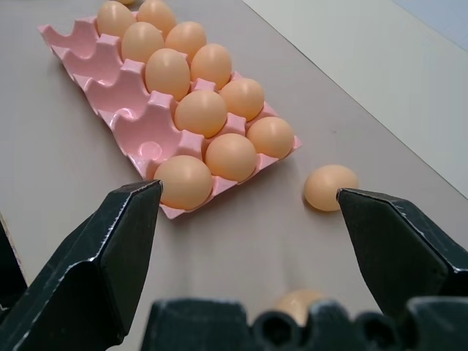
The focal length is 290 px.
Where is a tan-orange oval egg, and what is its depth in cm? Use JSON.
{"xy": [168, 71], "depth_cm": 24.1}
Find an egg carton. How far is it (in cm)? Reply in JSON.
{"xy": [150, 126], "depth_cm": 23.1}
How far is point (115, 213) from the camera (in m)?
0.067
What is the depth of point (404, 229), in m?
0.068
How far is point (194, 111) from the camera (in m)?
0.226
